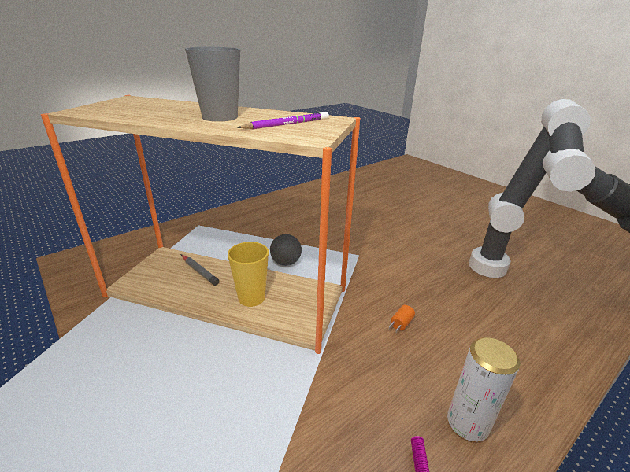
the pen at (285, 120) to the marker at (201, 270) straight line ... 36.3 centimetres
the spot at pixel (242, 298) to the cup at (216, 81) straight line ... 35.1 centimetres
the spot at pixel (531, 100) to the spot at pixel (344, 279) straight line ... 82.7 centimetres
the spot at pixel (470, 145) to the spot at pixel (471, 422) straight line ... 102.1 centimetres
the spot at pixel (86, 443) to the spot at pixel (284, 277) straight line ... 39.4 centimetres
